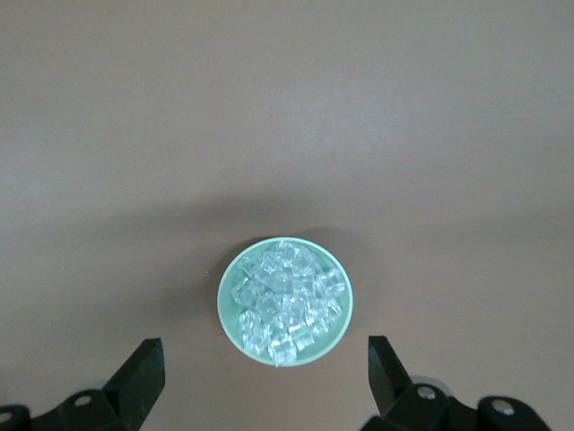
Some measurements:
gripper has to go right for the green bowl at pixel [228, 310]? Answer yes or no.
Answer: No
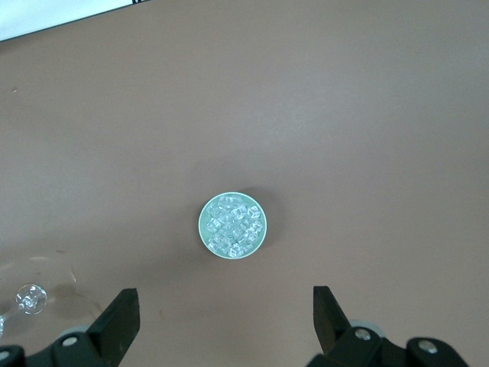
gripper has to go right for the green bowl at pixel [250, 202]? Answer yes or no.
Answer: Yes
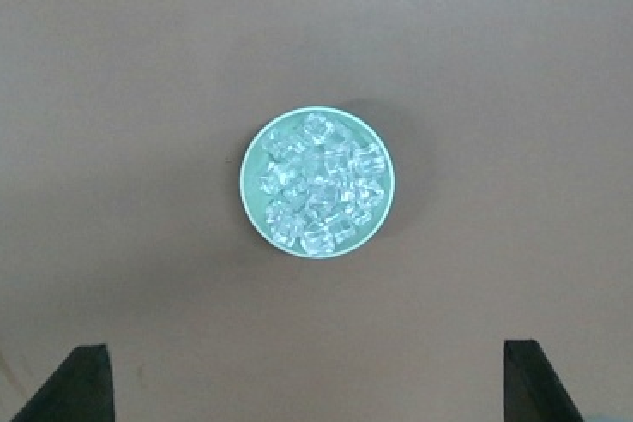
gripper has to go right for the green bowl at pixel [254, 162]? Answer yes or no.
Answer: No
